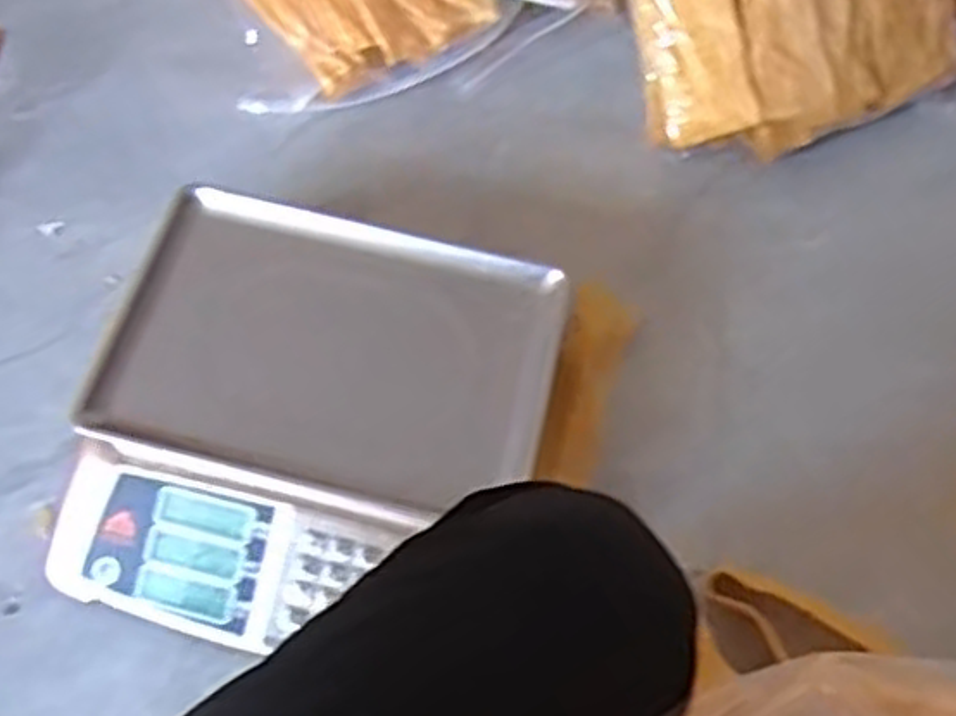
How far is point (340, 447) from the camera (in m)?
0.805
